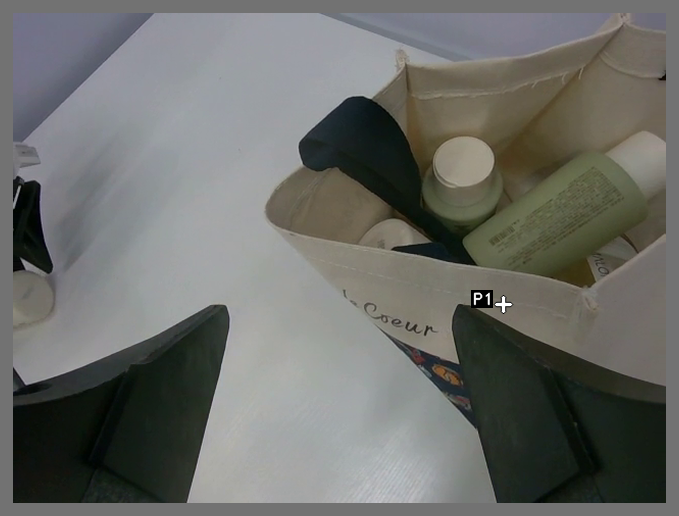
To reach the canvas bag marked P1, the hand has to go right.
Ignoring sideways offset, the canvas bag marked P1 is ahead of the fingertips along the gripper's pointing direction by 1.3 in.
